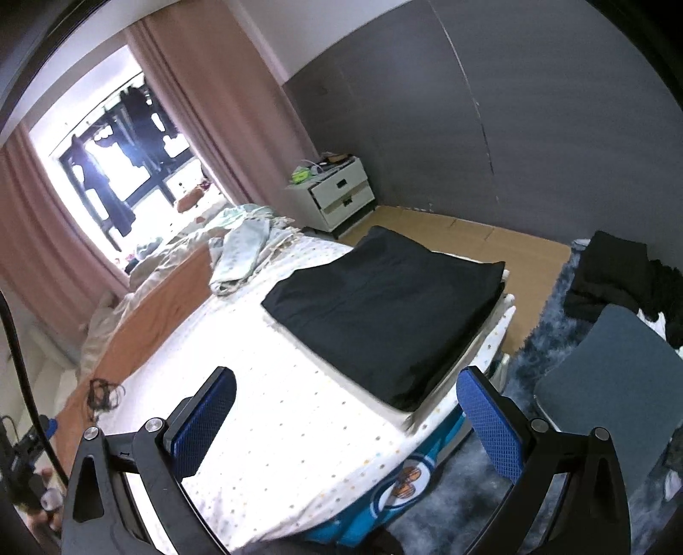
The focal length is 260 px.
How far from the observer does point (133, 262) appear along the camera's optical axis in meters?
1.649

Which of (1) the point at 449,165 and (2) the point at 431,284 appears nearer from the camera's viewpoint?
(2) the point at 431,284

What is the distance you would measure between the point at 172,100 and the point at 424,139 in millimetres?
1560

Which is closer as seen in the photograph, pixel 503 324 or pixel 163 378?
pixel 503 324

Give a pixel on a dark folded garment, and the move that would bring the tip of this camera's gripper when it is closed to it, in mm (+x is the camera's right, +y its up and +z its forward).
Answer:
[383, 312], offset (54, 11, 250)

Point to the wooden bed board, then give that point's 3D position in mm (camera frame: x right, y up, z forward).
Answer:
(154,316), at (-824, -94, 922)

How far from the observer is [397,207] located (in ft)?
5.375

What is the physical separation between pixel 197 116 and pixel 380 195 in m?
1.362

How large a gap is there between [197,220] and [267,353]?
4.931ft

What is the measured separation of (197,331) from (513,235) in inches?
54.52

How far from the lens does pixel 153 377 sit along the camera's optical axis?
73.3 centimetres

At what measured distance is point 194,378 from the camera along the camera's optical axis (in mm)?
627

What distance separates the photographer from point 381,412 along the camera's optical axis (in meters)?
0.344

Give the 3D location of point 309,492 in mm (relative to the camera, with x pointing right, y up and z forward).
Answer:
(-52, -286, 300)

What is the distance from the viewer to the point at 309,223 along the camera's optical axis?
1.768 m

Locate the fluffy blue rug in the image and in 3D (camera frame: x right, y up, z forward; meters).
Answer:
(551,324), at (0.689, -0.102, 0.684)

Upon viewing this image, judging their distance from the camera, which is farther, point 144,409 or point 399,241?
point 144,409

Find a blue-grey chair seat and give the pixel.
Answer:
[606,393]

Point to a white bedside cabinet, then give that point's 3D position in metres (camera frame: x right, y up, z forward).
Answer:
[337, 192], at (-0.047, 0.633, 1.560)

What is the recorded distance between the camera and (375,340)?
33.4cm

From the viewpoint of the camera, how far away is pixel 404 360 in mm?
288

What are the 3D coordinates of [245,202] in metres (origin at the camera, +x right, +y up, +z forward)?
(-0.676, 0.622, 1.630)
